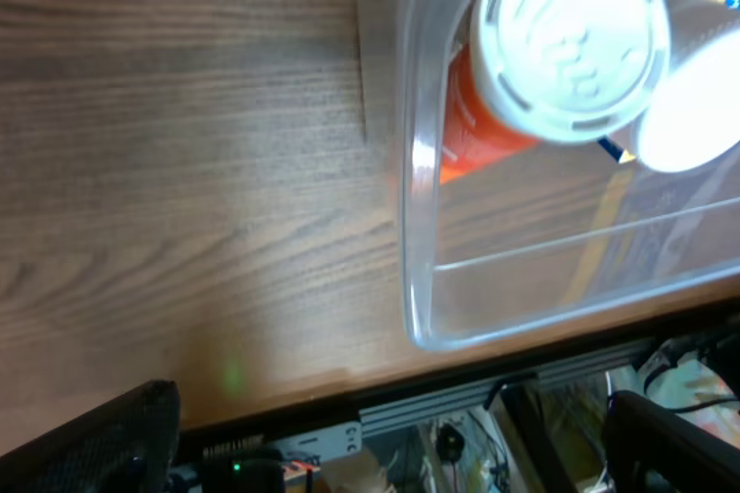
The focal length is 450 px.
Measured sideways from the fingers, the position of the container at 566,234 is 12.1cm to the right.
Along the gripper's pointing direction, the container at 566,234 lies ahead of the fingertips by 20.5cm.
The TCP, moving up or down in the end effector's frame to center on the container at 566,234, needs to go 5.3cm down.
